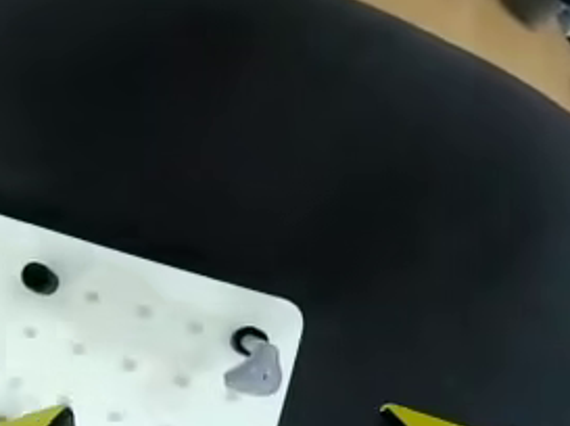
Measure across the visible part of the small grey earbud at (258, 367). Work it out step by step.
True size ≈ 1.7 cm
Opposite edges: (246, 393), (270, 345)
Size in the image = √((270 − 246)² + (393 − 345)²) = 54 px
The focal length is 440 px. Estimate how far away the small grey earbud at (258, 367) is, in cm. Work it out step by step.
Distance from the camera = focal length × true size / size in the image = 440 × 1.7 / 54 = 13.9 cm
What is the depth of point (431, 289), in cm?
18.8
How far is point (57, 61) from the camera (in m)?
0.18
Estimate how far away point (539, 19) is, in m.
1.28
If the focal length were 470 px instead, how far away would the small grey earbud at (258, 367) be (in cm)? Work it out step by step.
Distance from the camera = focal length × true size / size in the image = 470 × 1.7 / 54 = 14.8 cm
